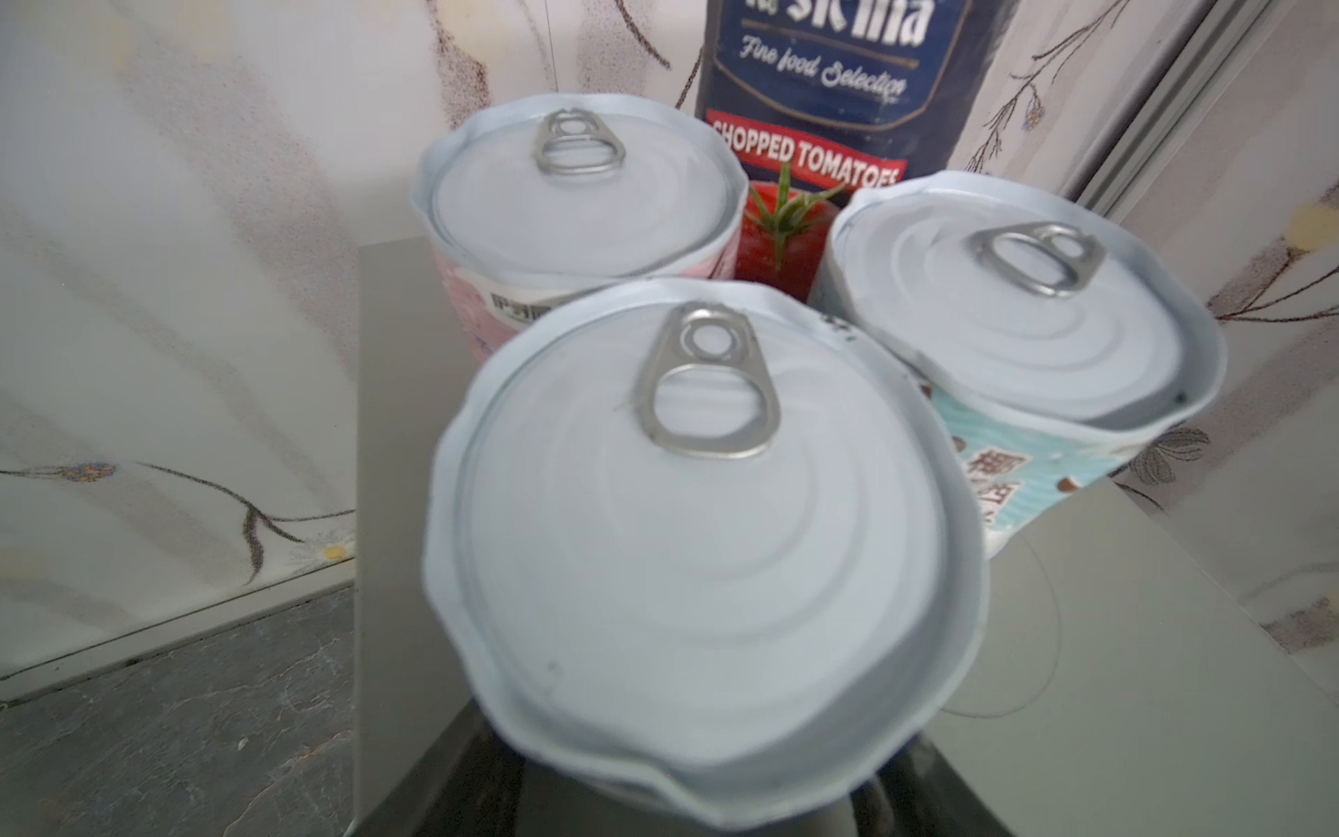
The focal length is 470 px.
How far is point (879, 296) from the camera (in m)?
0.091
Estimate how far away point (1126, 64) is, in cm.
45.3
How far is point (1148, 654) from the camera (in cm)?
11.5
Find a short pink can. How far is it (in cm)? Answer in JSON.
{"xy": [569, 196], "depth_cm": 10.4}
